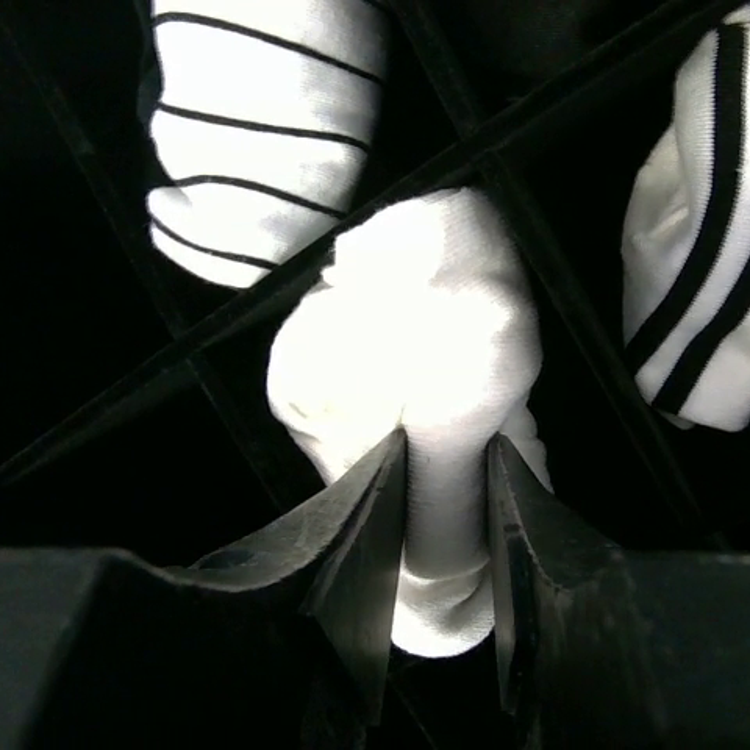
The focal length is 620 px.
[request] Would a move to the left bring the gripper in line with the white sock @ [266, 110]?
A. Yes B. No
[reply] A.
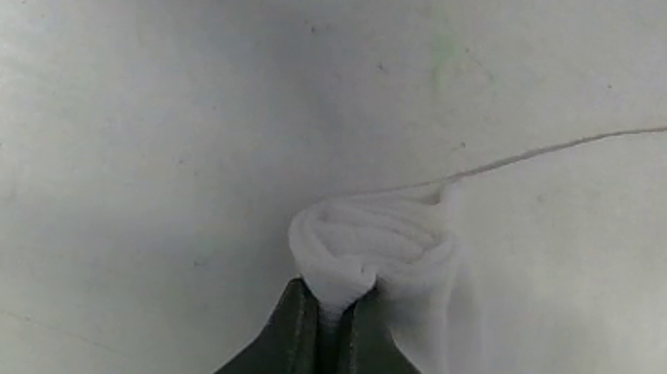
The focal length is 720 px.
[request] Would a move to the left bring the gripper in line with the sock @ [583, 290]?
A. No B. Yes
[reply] A.
